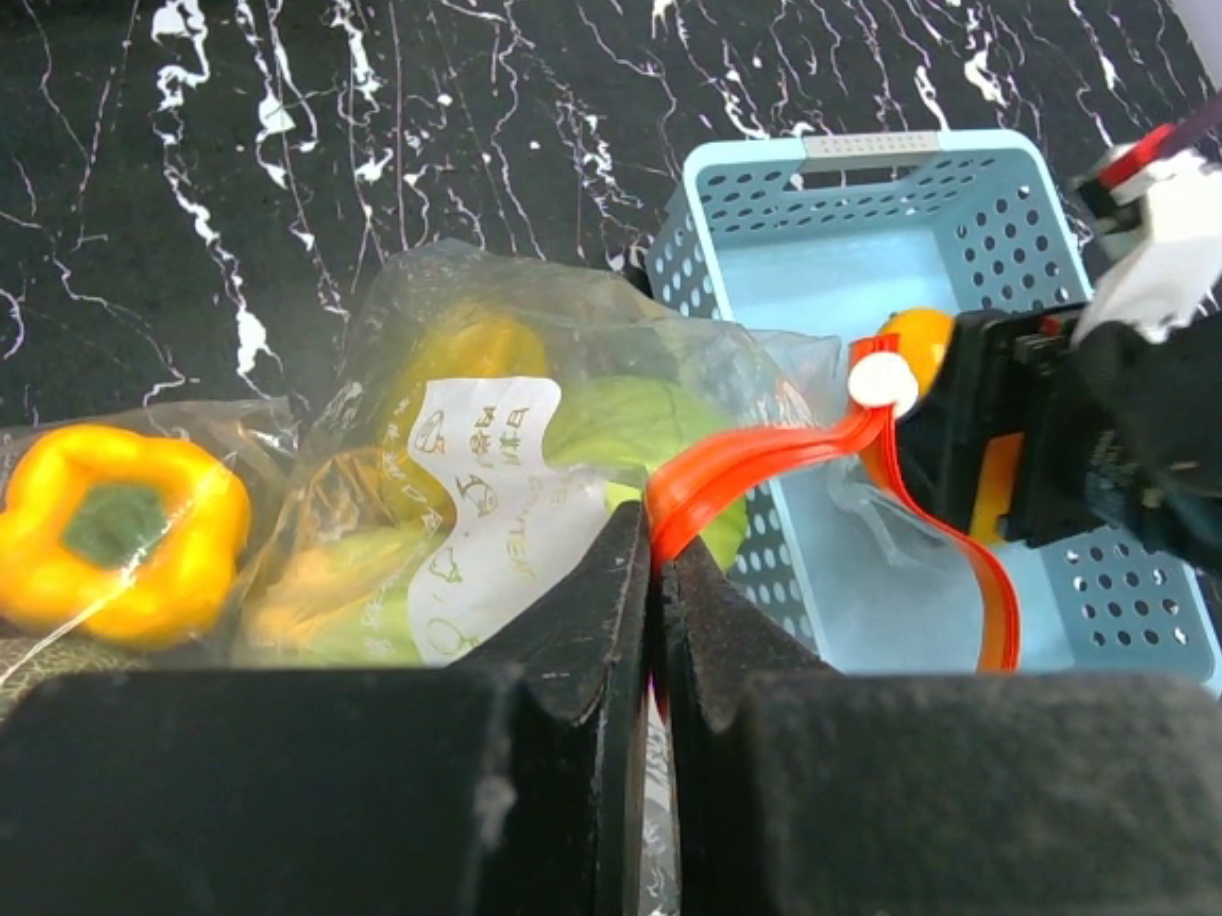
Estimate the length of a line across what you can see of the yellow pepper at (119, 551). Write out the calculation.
Real size: about 6.3 cm
Endpoints: (106, 638), (138, 437)
Apparent size = sqrt((138 - 106)^2 + (638 - 437)^2) = 204 px
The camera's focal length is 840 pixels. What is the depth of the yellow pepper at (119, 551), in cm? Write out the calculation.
Depth = focal length * real size / apparent size = 840 * 6.3 / 204 = 25.9 cm
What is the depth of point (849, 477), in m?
0.410
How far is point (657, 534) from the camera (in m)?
0.128
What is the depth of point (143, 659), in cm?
26.9
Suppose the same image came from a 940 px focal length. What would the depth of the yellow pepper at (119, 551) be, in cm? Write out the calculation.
Depth = focal length * real size / apparent size = 940 * 6.3 / 204 = 29.0 cm
